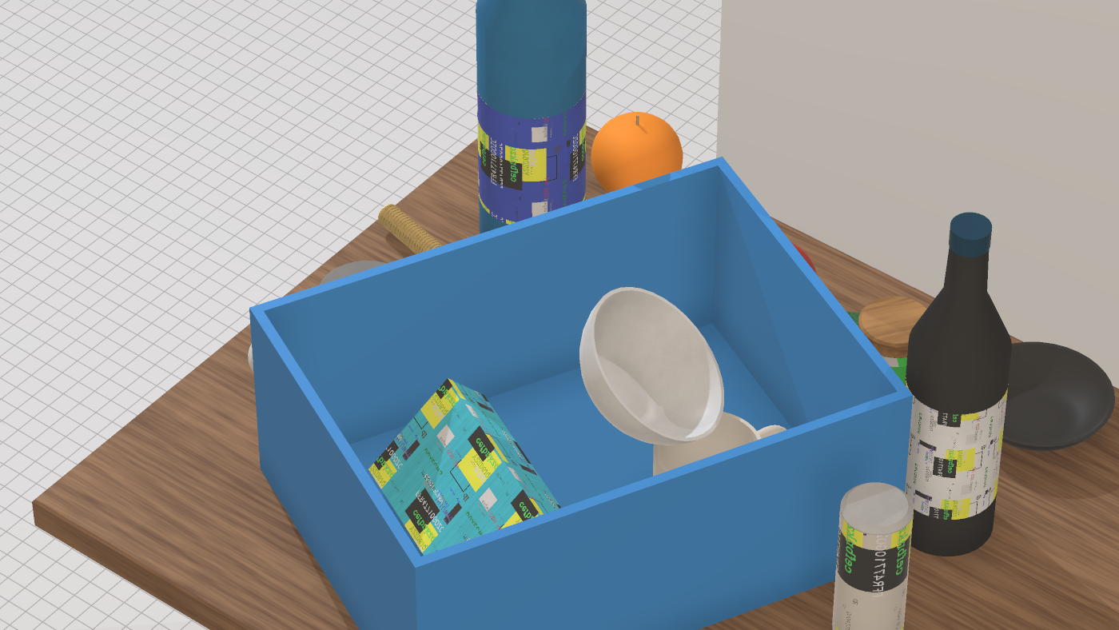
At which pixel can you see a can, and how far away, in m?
(873,558), 2.924 m

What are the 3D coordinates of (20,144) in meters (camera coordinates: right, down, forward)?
(-0.640, -0.203, 4.796)

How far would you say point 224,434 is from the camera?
10.396 ft

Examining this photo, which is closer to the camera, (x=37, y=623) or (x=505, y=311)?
(x=505, y=311)

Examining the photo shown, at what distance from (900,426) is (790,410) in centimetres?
20.1

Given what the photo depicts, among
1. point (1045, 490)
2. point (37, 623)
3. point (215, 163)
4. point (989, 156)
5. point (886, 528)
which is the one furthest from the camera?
point (215, 163)

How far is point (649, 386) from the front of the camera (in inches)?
120.95

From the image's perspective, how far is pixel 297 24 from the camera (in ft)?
16.289

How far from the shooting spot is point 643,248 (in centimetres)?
316.7

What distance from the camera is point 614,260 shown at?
316.1 cm

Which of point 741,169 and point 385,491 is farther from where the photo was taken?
point 741,169

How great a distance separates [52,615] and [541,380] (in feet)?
3.857

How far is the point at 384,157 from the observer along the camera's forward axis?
4.778 meters

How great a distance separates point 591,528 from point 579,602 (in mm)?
73

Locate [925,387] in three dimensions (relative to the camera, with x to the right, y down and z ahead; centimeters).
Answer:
(26.9, 5.3, 296.6)

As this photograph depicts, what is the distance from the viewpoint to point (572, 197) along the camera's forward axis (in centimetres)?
328.8

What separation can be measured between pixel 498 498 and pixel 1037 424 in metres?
0.459

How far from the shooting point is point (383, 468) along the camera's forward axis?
3.083 meters
